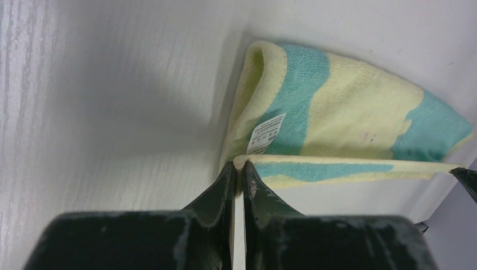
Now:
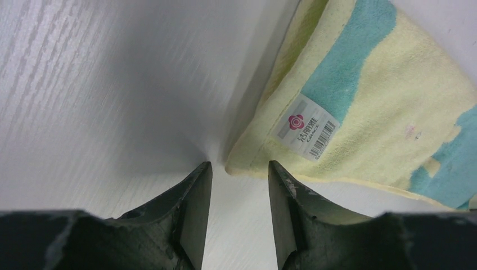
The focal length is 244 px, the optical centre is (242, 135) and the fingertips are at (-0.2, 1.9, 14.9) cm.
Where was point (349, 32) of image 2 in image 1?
[286, 91]
